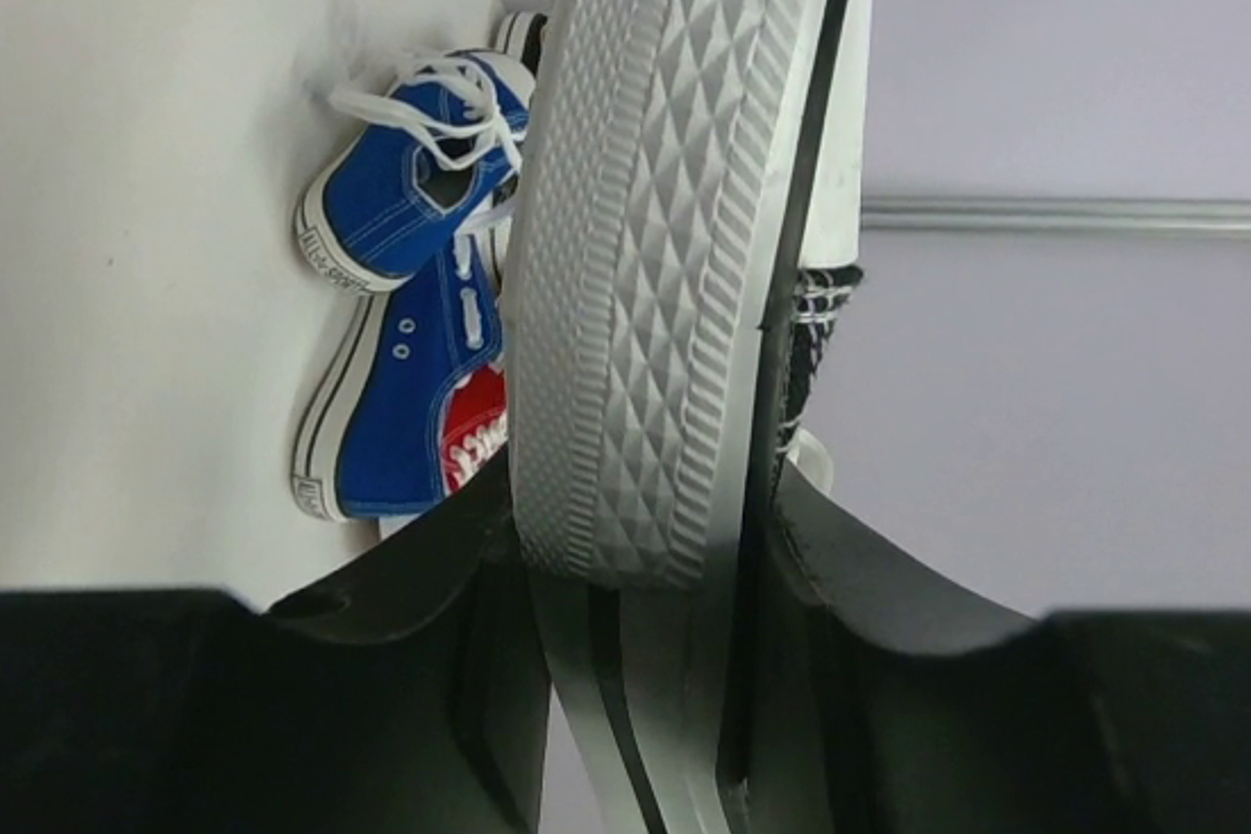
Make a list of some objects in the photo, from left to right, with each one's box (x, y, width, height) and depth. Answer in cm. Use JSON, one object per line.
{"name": "blue sneaker", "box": [293, 234, 213, 286], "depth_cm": 47.1}
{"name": "blue sneaker", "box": [295, 50, 239, 243], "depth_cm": 45.5}

